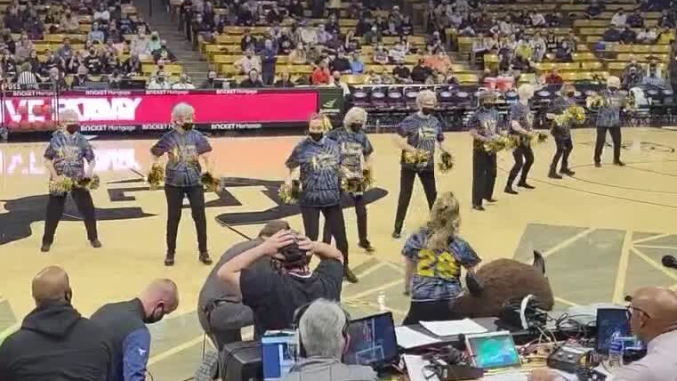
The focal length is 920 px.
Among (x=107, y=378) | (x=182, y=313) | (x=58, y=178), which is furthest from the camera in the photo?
(x=58, y=178)

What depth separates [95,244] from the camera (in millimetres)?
9942

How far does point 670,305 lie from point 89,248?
7.02m

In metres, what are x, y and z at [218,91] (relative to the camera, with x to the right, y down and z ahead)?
(-2.62, -2.16, 19.80)

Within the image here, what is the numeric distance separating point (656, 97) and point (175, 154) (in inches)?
702

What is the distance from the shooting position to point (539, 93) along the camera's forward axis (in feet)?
74.3

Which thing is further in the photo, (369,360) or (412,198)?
(412,198)

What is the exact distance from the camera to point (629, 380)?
4.22 m

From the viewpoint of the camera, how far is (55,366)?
168 inches

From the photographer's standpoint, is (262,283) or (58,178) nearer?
(262,283)

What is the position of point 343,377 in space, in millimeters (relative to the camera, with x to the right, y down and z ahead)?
(20, 795, 3934)

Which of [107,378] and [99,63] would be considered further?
[99,63]

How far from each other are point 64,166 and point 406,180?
3.95 metres

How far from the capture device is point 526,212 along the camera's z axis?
1249 centimetres

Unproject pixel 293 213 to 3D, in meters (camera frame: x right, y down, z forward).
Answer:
(-0.59, 0.29, 11.91)

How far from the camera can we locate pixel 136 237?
10531mm

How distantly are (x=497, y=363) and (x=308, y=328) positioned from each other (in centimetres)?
149

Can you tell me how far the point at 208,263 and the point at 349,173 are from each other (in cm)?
174

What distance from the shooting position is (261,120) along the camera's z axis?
20.3m

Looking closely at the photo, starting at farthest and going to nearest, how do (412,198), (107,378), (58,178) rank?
(412,198)
(58,178)
(107,378)

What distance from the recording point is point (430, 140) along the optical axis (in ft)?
35.7

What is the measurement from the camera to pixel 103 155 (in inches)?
646

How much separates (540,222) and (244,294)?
722 centimetres
